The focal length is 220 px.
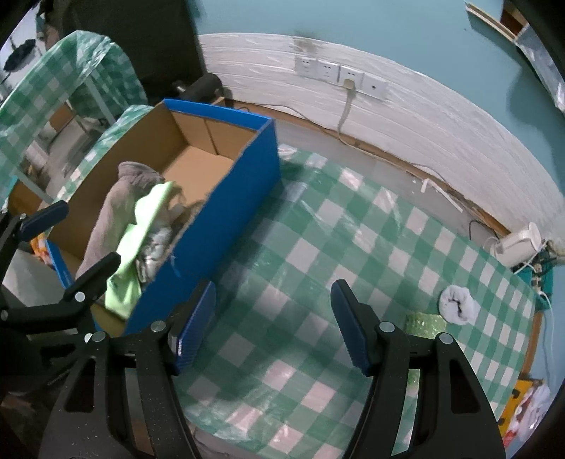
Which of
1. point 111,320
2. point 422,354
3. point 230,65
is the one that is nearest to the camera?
point 422,354

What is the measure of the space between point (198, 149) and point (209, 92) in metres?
0.659

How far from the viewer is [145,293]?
149mm

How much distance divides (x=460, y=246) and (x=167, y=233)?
0.418 m

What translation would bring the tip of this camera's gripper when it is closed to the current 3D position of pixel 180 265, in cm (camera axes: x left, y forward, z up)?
(8.5, 5.2, 0.3)

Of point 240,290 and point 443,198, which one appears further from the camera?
point 443,198

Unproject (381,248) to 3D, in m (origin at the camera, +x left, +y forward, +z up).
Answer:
(-0.146, 0.267, -0.026)

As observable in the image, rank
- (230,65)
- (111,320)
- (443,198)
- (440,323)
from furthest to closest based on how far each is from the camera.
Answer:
(230,65), (443,198), (440,323), (111,320)

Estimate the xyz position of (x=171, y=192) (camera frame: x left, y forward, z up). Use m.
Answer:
(0.168, 0.331, 0.060)

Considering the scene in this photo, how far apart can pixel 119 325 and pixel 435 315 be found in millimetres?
415

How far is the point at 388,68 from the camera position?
1.543 ft

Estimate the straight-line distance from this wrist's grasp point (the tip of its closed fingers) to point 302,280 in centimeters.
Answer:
13.1

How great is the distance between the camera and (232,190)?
211 millimetres

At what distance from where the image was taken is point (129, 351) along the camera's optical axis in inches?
2.30

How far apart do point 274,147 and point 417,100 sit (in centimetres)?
61.2

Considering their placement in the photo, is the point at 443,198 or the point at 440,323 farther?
the point at 443,198

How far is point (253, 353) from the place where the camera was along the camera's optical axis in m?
0.218

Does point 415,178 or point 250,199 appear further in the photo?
point 415,178

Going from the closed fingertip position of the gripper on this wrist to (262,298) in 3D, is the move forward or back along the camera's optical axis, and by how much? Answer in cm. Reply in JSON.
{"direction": "forward", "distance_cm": 11.2}

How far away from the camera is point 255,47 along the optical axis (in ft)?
2.074

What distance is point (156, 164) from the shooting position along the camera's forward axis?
34.3cm

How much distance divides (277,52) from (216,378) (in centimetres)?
93.5

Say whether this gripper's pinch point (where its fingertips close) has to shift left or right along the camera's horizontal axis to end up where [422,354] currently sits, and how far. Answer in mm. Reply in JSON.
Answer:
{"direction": "right", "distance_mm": 55}

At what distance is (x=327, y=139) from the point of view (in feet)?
2.784

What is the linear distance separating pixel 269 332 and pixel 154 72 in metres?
1.000

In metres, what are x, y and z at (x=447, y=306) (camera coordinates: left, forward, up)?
(-0.228, 0.204, -0.102)

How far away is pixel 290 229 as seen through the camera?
0.888ft
